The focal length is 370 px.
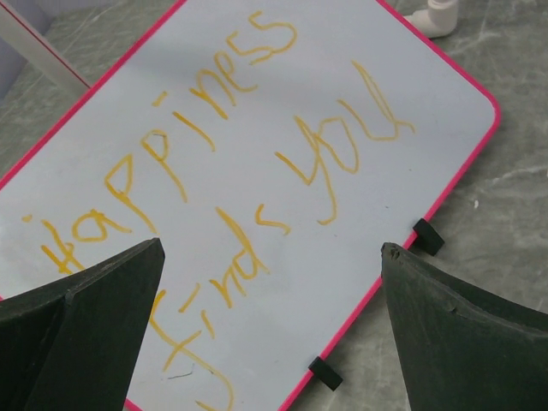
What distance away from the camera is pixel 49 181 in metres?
0.307

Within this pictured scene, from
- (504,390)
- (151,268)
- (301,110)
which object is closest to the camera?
(504,390)

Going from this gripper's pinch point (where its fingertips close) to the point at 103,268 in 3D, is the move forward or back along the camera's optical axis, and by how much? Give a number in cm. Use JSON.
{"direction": "back", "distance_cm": 3.8}

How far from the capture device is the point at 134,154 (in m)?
0.315

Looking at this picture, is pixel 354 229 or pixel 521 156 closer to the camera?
pixel 354 229

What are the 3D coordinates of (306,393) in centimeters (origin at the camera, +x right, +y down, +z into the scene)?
(2.9, 16.9, 33.2)

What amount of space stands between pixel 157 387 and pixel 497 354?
0.295m

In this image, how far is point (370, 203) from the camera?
0.331 m

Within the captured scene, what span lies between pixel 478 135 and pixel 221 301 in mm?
282

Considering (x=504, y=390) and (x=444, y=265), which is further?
(x=444, y=265)

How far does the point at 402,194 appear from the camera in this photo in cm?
33.4

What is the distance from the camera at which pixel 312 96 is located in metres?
0.334

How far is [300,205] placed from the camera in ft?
1.066

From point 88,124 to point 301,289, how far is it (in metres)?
0.228

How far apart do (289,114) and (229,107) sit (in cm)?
5.3

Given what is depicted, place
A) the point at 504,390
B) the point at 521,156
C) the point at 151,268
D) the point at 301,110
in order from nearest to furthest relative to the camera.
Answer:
1. the point at 504,390
2. the point at 151,268
3. the point at 301,110
4. the point at 521,156

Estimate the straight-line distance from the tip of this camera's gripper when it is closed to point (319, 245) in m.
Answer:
0.180

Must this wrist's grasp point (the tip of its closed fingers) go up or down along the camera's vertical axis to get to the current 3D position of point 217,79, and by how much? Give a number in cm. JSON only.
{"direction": "up", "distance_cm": 12.9}

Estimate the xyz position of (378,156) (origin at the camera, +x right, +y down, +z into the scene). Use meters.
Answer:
(0.095, -0.045, 0.335)

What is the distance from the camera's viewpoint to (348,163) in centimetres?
33.2

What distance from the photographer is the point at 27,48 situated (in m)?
0.332

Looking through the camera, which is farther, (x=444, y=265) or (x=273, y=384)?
(x=444, y=265)

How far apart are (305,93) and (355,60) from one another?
5.9 cm

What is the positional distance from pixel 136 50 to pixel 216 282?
212 mm

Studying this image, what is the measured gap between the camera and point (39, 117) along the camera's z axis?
67.5cm

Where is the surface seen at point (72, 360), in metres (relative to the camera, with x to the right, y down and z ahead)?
(-0.048, 0.037, 0.090)

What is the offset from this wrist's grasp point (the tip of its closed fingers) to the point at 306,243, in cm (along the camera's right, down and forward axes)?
(3.0, 1.5, 17.3)
